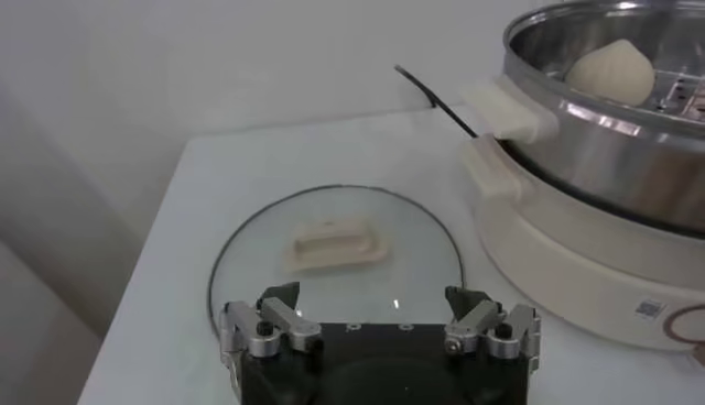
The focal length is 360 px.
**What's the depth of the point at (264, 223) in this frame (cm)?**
That's 46 cm.

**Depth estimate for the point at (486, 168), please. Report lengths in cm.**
That's 33 cm.

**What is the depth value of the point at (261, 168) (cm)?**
The point at (261, 168) sits about 55 cm away.

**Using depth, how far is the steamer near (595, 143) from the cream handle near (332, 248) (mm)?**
It's about 258 mm.

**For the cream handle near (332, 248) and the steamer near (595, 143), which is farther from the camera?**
The cream handle, it's more distant.

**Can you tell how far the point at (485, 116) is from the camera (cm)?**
About 29 cm.

